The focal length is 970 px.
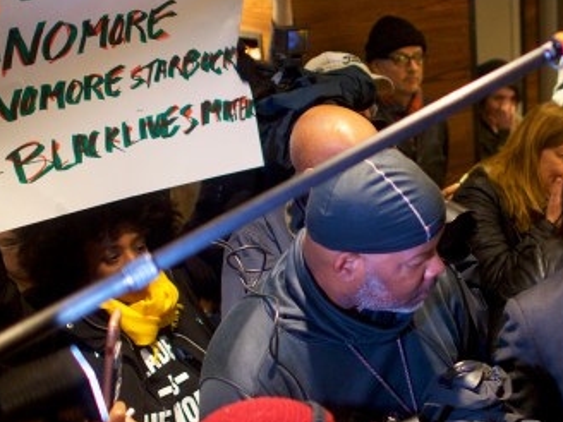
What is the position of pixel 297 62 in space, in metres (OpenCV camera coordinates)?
(0.07, -0.57, 3.78)

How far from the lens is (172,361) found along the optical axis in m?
2.80

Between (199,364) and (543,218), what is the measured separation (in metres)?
1.36

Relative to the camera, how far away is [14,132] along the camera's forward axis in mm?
2432

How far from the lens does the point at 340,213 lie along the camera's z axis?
206 centimetres

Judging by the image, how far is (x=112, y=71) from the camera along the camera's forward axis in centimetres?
257

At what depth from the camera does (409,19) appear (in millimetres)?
5481

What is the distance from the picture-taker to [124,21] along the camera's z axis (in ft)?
8.48

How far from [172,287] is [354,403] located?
0.85m

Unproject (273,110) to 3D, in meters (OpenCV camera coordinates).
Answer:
(-0.02, -0.36, 3.55)

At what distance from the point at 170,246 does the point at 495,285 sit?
228cm

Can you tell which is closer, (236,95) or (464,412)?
(464,412)

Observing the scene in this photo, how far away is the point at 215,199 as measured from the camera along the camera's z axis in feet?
11.8

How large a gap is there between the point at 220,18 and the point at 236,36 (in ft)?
0.27

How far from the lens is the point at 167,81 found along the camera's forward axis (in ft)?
8.69

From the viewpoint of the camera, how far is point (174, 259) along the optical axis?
3.55 feet

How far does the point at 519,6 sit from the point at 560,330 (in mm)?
5689

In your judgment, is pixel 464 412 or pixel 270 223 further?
pixel 270 223

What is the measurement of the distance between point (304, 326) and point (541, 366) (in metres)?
0.68

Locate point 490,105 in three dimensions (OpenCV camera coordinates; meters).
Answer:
(1.11, -0.57, 5.08)
